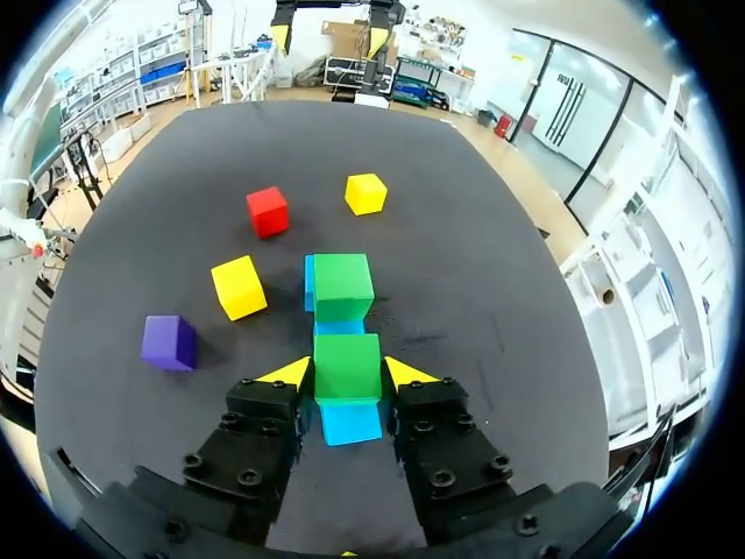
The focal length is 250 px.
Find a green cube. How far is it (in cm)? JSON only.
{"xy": [342, 296], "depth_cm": 12.5}
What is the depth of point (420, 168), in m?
0.333
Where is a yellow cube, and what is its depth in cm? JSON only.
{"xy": [239, 288], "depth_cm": 14.8}
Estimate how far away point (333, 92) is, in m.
2.983
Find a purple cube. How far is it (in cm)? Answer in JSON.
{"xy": [169, 340], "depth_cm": 11.6}
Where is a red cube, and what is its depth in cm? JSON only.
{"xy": [268, 204], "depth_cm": 19.6}
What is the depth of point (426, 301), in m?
0.202
